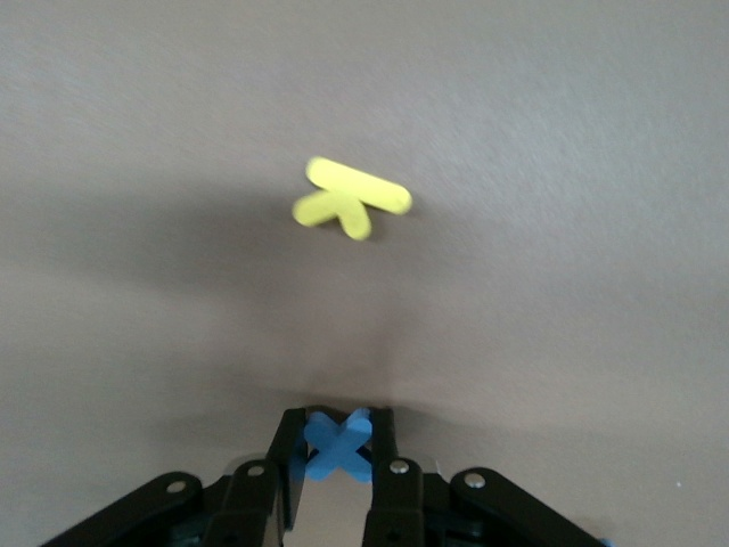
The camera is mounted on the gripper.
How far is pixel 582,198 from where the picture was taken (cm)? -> Depth: 14.4 cm.
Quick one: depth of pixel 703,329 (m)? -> Approximately 0.150 m.
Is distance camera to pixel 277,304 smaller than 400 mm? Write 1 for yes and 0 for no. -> 1
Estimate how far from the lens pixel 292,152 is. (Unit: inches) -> Approximately 5.7 in.
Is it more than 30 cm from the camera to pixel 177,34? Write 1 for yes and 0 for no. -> 0
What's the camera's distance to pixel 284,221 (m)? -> Somewhere near 0.150 m.
